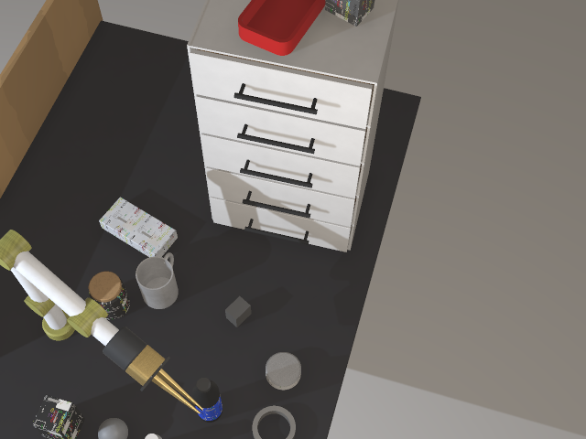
[INFO] length (the box near (138, 229)): 19 cm.
[INFO] width of the box near (138, 229): 9 cm.
[INFO] the can - width: 8 cm.
[INFO] 3D dist the mug near (157, 277) to the ball near (113, 429): 41 cm.
